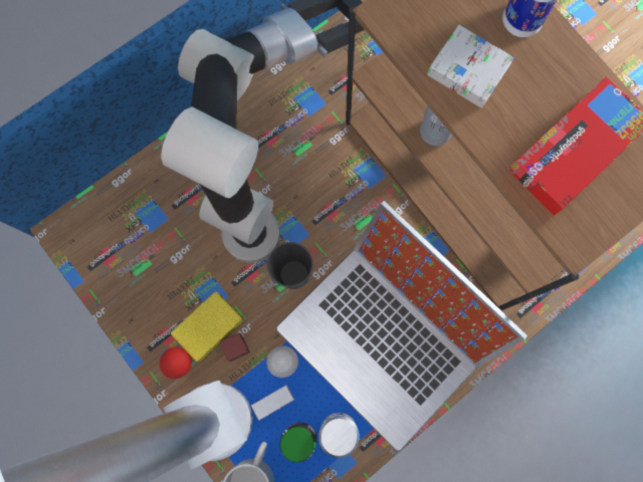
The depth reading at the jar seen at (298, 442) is 108 centimeters.
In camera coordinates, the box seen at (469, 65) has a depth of 86 centimeters.
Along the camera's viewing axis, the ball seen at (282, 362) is 116 centimeters out.
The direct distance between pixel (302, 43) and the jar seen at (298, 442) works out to 65 centimeters.
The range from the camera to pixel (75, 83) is 102 centimeters.
